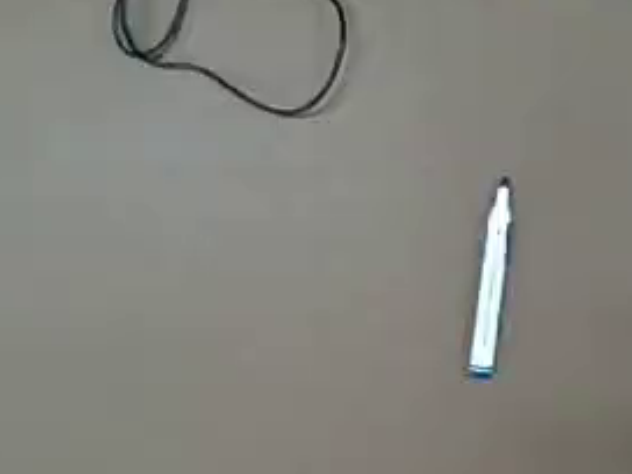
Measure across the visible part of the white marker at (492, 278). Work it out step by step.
True size: about 13.7 cm
Endpoints: (480, 378), (504, 179)
Size in pixels = sqrt((504 - 480)^2 + (378 - 179)^2) = 200 px
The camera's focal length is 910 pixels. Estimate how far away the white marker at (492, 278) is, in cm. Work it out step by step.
Distance from the camera = focal length * true size / size in pixels = 910 * 13.7 / 200 = 62.3 cm
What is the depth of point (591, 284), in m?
0.618
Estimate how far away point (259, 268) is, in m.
0.638
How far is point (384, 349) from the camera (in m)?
0.636
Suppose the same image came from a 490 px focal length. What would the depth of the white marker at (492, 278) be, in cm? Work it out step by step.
Distance from the camera = focal length * true size / size in pixels = 490 * 13.7 / 200 = 33.6 cm
